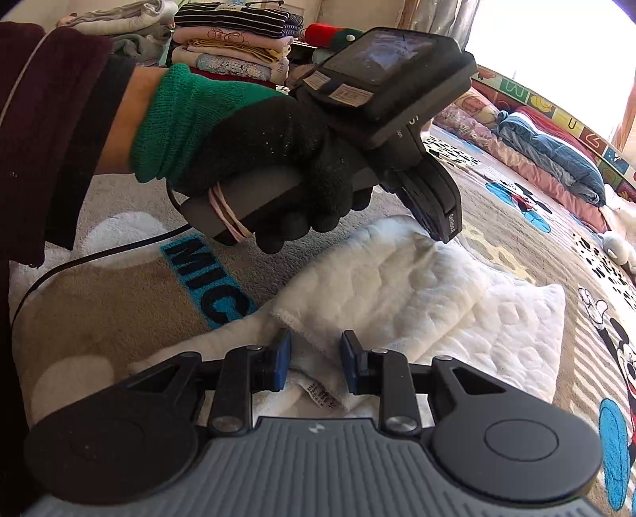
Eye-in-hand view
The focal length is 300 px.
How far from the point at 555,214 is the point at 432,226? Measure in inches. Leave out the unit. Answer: 31.0
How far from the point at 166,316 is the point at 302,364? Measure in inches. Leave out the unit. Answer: 3.4
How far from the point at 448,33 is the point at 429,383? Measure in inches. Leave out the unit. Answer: 73.3
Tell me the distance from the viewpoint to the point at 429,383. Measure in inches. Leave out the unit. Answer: 3.3
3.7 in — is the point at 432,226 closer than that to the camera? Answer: no
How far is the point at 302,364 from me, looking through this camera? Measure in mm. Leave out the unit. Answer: 126
